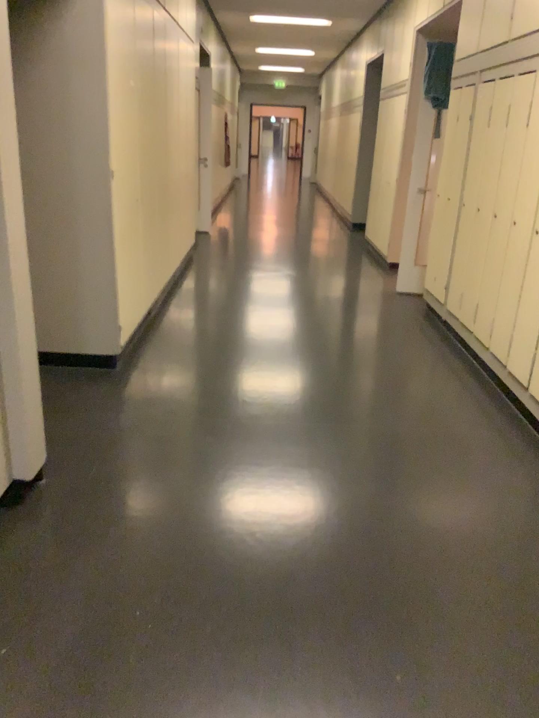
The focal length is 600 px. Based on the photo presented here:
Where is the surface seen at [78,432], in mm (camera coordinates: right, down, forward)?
(-909, 387, 2869)

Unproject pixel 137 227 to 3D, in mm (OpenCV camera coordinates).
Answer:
(-881, -836, 4035)

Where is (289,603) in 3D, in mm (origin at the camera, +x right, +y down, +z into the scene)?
(66, 797, 1893)

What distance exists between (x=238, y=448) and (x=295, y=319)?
2019mm

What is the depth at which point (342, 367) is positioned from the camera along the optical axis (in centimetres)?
382

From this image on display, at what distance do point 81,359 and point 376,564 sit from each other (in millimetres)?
2271

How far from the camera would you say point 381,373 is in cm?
376

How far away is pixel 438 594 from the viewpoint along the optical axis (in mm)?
1954

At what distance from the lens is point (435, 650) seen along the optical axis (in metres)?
1.75

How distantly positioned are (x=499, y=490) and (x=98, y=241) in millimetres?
2439

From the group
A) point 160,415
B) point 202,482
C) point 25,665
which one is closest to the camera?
point 25,665

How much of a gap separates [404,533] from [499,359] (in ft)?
5.58

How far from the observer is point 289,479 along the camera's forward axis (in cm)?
258

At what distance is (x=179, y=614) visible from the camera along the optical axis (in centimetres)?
182

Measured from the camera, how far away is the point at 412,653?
1732 millimetres

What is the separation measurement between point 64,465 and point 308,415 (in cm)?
125

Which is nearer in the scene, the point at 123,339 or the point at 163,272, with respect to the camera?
the point at 123,339

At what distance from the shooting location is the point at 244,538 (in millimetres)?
2184

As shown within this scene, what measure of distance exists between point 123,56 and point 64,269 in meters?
1.28

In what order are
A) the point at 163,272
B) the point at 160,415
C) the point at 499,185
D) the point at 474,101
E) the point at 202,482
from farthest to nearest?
the point at 163,272 → the point at 474,101 → the point at 499,185 → the point at 160,415 → the point at 202,482

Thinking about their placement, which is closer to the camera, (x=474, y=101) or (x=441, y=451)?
(x=441, y=451)

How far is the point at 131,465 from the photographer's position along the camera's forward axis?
8.59 feet

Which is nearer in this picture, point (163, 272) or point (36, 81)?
point (36, 81)
